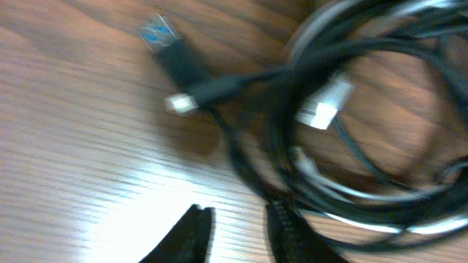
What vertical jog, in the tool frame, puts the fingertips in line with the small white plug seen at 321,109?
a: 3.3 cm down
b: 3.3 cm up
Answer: b
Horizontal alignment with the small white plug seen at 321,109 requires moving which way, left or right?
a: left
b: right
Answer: b
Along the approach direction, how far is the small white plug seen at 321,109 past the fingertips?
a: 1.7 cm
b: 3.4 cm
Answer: b
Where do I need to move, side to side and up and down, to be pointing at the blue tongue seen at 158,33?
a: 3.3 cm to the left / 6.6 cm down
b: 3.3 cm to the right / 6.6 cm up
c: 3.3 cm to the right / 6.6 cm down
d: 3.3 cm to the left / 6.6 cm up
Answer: d
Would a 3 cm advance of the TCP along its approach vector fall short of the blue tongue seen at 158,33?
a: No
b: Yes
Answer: b
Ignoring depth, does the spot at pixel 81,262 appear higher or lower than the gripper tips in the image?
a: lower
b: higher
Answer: a
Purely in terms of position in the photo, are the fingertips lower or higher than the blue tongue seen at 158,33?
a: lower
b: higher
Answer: a
